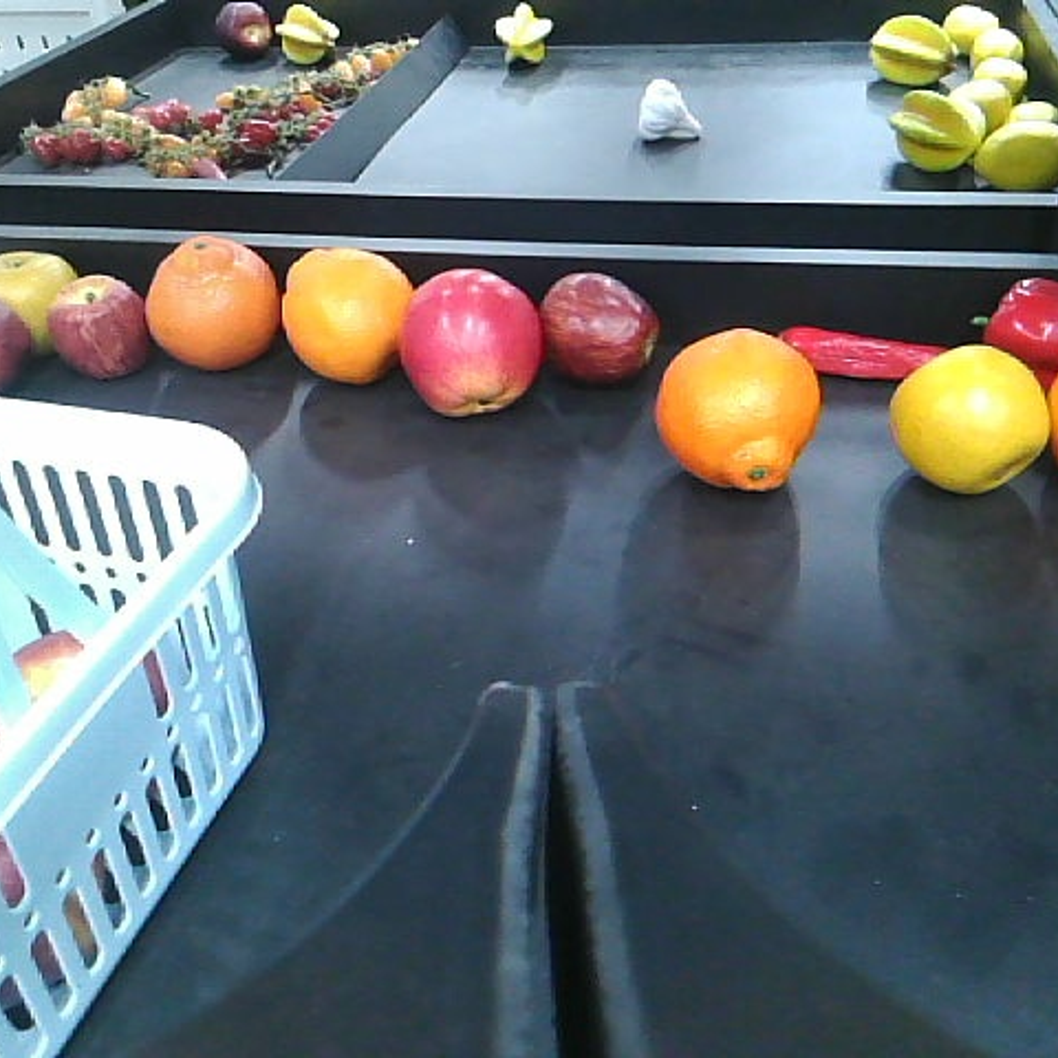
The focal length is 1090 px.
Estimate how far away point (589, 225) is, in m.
0.858
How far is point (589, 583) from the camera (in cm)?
58.7
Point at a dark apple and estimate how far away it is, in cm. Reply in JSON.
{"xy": [602, 329], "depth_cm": 70.6}
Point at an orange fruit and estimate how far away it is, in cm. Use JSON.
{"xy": [739, 395], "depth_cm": 59.5}
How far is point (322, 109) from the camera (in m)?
1.245
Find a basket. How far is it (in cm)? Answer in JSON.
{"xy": [14, 953], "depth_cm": 34.5}
